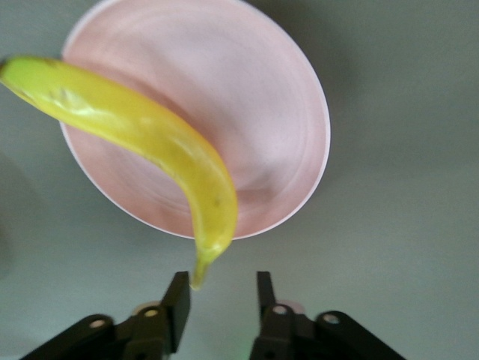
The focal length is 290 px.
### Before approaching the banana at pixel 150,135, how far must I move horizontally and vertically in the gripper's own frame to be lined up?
left by 4.1 cm, up by 8.5 cm

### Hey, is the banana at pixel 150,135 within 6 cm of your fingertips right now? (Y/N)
N

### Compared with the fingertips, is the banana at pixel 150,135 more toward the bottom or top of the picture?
top

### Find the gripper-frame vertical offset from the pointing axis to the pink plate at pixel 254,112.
up by 10.3 cm

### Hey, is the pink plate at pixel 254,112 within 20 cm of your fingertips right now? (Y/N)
Y

